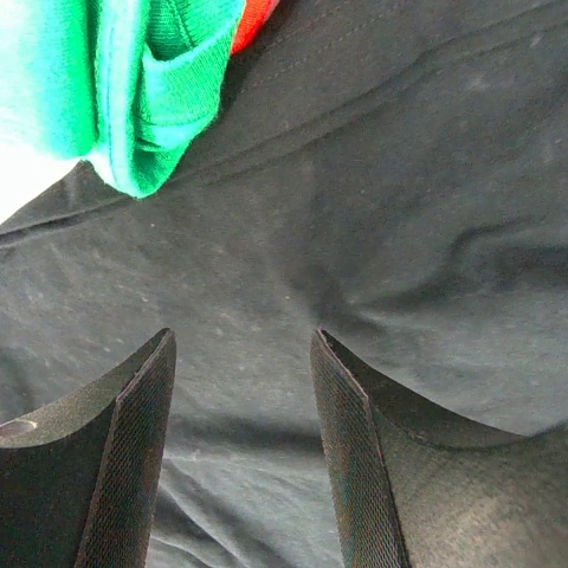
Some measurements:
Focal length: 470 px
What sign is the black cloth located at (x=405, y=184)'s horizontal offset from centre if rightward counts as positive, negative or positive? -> positive
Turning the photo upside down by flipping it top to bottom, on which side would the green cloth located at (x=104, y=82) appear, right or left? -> left
